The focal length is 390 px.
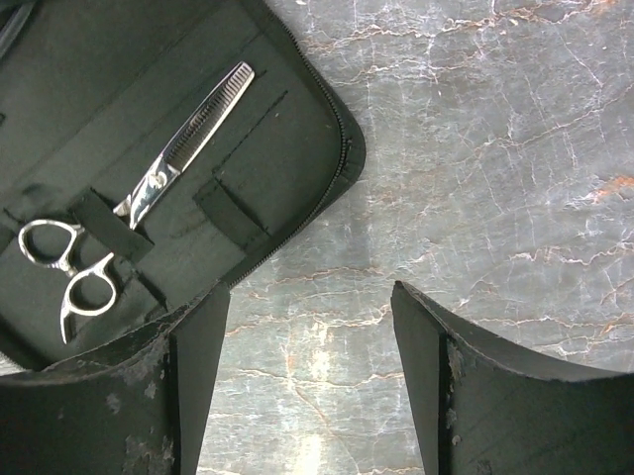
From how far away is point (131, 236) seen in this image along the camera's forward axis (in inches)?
8.03

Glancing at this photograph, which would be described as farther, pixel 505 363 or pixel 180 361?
pixel 180 361

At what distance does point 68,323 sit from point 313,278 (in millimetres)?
137

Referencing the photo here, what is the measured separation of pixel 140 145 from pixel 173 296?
0.082 meters

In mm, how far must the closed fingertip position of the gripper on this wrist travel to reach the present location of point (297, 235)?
66

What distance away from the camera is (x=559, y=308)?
0.231 meters

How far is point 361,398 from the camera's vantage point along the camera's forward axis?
234 mm

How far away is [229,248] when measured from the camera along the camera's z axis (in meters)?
0.209

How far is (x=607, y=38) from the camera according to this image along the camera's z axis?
0.201 meters

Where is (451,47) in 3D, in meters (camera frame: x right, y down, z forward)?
(0.070, -0.097, 0.196)

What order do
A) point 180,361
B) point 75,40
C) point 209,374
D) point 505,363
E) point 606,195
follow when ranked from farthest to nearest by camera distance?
point 606,195
point 75,40
point 209,374
point 180,361
point 505,363

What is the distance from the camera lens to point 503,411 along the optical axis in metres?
0.064

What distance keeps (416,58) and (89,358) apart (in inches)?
7.56

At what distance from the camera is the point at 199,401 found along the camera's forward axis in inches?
4.45

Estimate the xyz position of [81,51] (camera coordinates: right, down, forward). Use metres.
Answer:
(-0.113, -0.090, 0.185)

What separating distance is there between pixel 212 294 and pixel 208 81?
0.116 m

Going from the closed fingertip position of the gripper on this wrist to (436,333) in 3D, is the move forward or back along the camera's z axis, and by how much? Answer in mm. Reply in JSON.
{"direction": "back", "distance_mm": 51}

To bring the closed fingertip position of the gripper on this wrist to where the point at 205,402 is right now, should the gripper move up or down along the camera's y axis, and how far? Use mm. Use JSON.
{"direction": "down", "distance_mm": 31}

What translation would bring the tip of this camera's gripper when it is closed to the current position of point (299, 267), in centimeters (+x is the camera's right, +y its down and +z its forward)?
(-0.7, -0.5, 6.5)

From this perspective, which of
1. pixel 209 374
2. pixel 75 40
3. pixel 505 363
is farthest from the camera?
pixel 75 40

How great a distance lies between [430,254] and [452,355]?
13.6 centimetres

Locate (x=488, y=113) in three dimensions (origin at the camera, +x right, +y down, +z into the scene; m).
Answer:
(0.092, -0.067, 0.204)

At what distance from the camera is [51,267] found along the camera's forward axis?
0.670 ft

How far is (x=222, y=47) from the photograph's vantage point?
18.9 cm

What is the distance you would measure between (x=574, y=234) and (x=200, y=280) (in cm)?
21.4

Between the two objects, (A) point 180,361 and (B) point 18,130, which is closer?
(A) point 180,361

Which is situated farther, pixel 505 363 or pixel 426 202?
pixel 426 202
